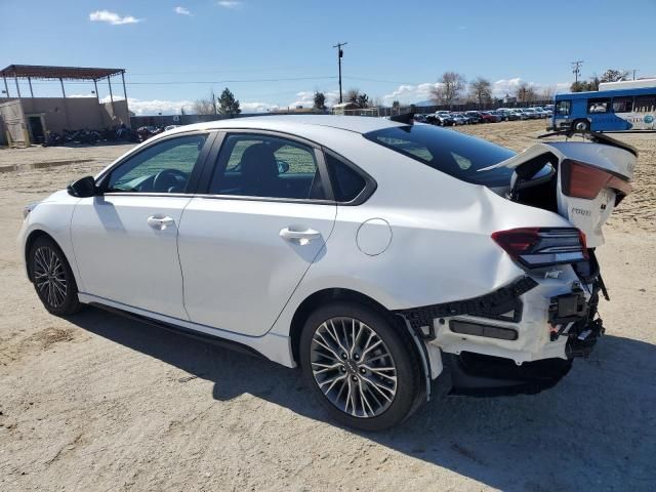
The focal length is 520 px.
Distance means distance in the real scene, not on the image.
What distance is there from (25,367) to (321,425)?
237 cm

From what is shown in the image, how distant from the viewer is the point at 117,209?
3.85 metres

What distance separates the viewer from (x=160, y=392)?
11.3ft

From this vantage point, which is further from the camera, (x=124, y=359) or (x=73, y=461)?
(x=124, y=359)

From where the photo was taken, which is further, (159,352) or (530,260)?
(159,352)

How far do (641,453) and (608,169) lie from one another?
145cm

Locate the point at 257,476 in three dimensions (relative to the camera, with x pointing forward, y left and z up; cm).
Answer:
(264, 36, -117)

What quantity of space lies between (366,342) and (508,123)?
5980 cm

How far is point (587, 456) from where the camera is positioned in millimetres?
2645

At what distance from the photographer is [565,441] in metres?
2.78

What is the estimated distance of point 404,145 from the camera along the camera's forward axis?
9.93ft

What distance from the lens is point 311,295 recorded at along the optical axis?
114 inches

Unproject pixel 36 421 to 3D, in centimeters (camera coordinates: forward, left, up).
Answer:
(318, 178, -107)

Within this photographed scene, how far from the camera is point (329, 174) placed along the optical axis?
2.96 m

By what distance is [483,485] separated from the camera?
2500mm

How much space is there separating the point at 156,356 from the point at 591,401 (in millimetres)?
3031

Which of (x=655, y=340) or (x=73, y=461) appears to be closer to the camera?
(x=73, y=461)

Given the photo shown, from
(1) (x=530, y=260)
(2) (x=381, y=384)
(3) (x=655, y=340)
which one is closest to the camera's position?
(1) (x=530, y=260)

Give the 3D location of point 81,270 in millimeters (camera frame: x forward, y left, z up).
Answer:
(4242, 2011, -196)

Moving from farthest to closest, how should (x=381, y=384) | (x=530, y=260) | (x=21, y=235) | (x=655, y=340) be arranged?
(x=21, y=235) > (x=655, y=340) > (x=381, y=384) > (x=530, y=260)

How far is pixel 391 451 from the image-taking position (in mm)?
2779

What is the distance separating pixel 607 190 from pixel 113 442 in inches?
119

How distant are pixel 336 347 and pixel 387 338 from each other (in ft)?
1.23
